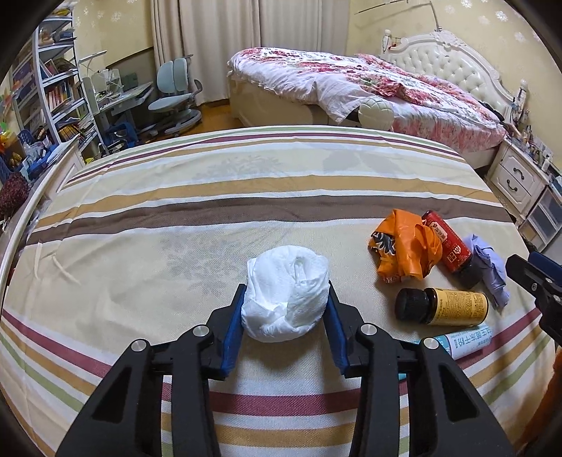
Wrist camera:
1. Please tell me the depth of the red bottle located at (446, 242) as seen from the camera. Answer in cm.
About 13.0 cm.
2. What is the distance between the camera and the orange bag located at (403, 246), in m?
0.109 m.
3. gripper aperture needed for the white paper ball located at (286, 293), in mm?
Roughly 39 mm.
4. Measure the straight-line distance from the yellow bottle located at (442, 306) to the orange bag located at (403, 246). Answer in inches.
approx 1.8 in
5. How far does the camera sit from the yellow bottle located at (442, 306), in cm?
9.7 cm.
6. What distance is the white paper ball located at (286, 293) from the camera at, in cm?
The white paper ball located at (286, 293) sits about 9.5 cm away.
